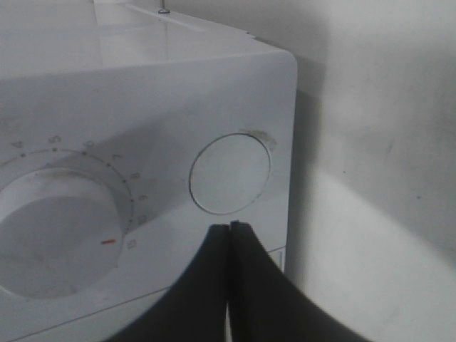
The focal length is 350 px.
estimated width of the round flat button: 0.035 m
depth to the round flat button: 0.139 m
sensor-to-timer knob distance: 0.101 m
the timer knob located at (58, 236) / the round flat button located at (229, 173) distance: 0.063 m
